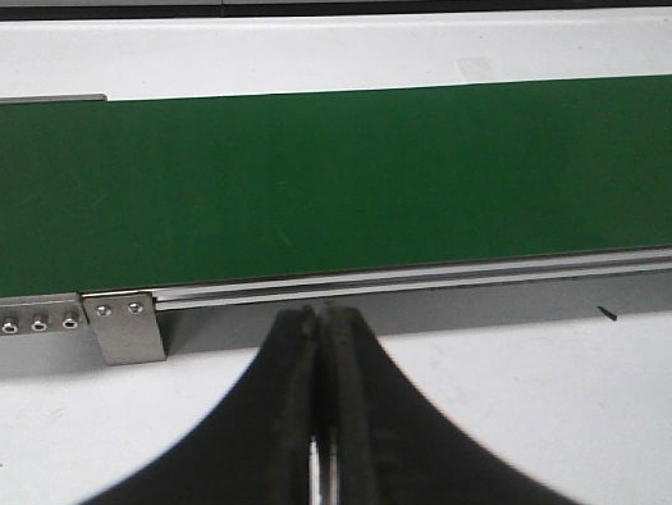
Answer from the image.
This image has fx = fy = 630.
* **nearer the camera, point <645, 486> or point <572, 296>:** Point <645, 486>
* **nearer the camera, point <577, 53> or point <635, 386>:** Point <635, 386>
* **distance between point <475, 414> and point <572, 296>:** 11.3 centimetres
